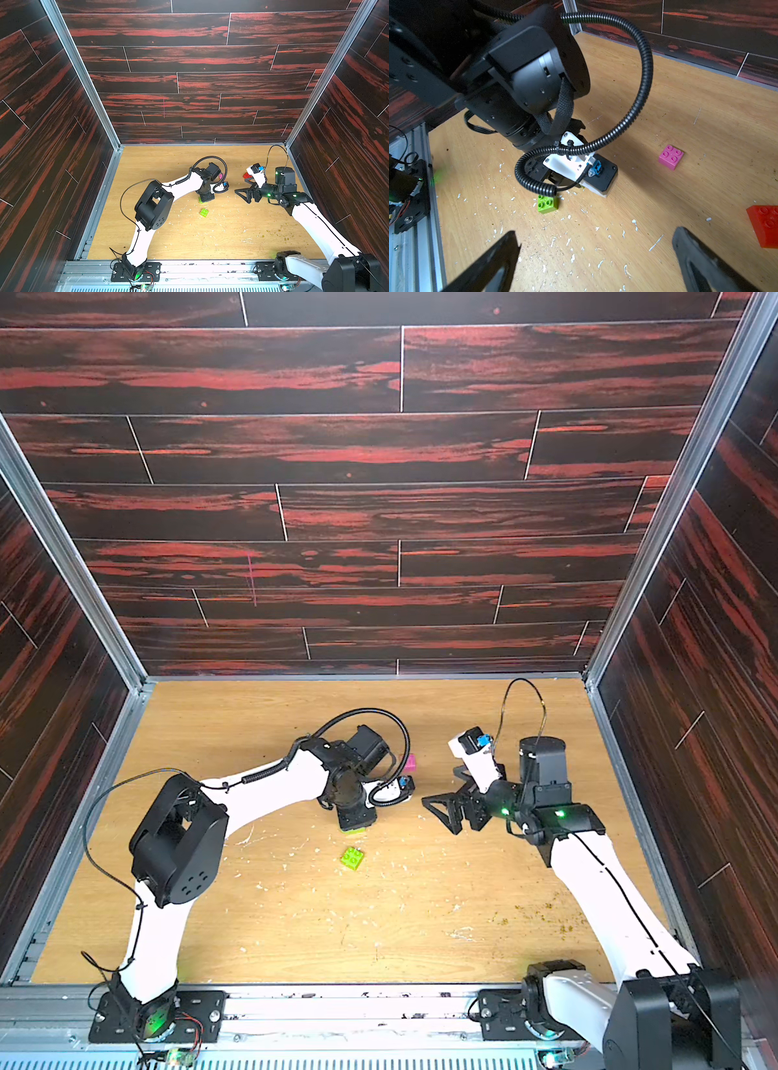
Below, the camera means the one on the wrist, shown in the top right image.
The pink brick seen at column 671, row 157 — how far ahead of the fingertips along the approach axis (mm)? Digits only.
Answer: 196
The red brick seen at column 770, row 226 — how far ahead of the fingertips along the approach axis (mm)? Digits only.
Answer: 84
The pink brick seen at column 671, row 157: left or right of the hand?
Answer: right
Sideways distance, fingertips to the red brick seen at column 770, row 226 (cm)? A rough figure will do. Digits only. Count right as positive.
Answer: 23
